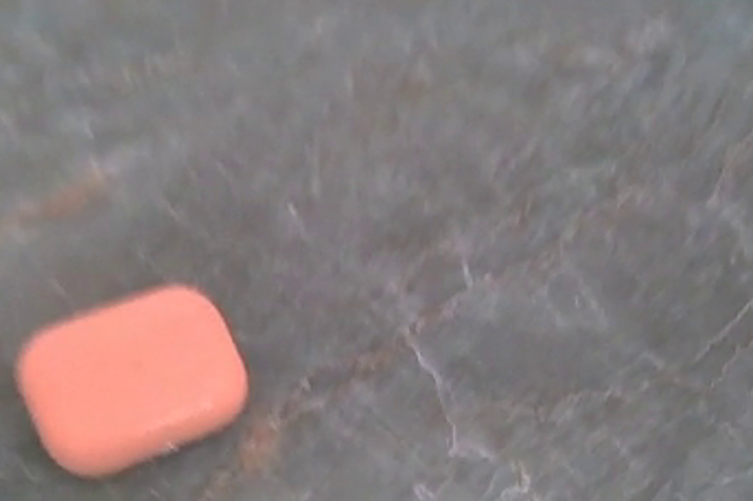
From the viewpoint of someone looking out from the camera, is the coral case @ column 132, row 377 on their right or left?
left
The coral case @ column 132, row 377 sits toward which compass direction, east or west, if this photo was taken with the camera level and looking north?
west
